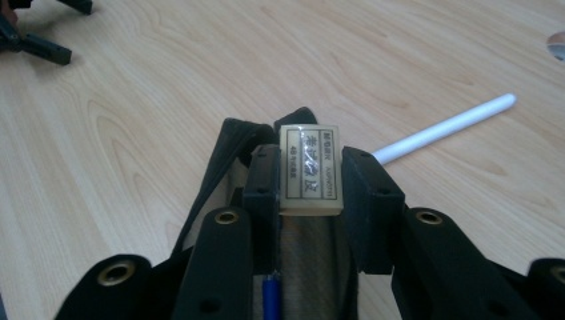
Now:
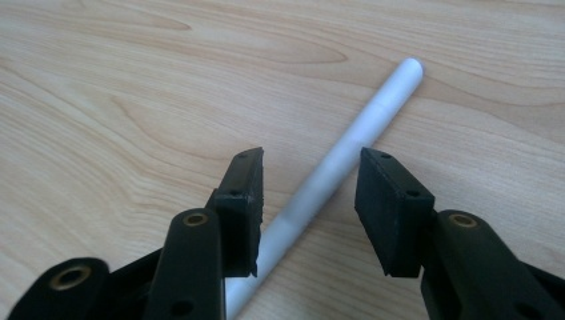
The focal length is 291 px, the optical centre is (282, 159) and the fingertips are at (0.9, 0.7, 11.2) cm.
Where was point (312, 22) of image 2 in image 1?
[459, 60]
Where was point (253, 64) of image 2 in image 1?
[419, 68]
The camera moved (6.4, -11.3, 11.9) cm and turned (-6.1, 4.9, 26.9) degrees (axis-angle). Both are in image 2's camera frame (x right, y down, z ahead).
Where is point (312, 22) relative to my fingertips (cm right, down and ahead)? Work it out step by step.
In image 1: (459, 60)
Lens distortion: small
Without the rotation = (459, 60) rotated by (6.1, -4.9, -26.9) degrees = (365, -36)
Shift in y = -36 - 22 = -58 px
Pixels from centre = -36 - 159 = -195 px
Depth = (focal length * move down - pixels from centre * move ahead) / shift = (291 * (-11.3) - (-195) * 11.9) / (-58) = (-3288.3 - (-2320.5)) / (-58) = -967.8 / (-58) = 16.7 cm
Right of the camera: about 1.8 cm
Down from the camera: about -8.0 cm
From the fingertips = (right, down, depth) - fingertips = (1.8, -8.0, 16.7) - (0.9, 0.7, 11.2) = (0.9, -8.7, 5.5) cm
Would the fingertips close on that exact spot? no
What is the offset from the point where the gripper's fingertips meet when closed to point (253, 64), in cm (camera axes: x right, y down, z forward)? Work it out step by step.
In image 1: (419, 68)
Lens distortion: small
Without the rotation = (419, 68) rotated by (6.1, -4.9, -26.9) degrees = (333, -12)
Shift in x = 333 - 253 = 80 px
Pixels from centre = 333 - 282 = 51 px
Depth = (focal length * move right - pixels from centre * move ahead) / shift = (291 * 6.4 - 51 * 11.9) / 80 = (1862.4 - 606.9) / 80 = 1255.5 / 80 = 15.7 cm
Right of the camera = (x - centre x) * depth / focal length = (253 - 282) * 15.7 / 291 = -1.6 cm
Down from the camera = (y - centre y) * depth / focal length = (64 - 159) * 15.7 / 291 = -5.1 cm
From the fingertips = (right, down, depth) - fingertips = (-1.6, -5.1, 15.7) - (0.9, 0.7, 11.2) = (-2.5, -5.8, 4.5) cm
Would the fingertips close on that exact spot? no
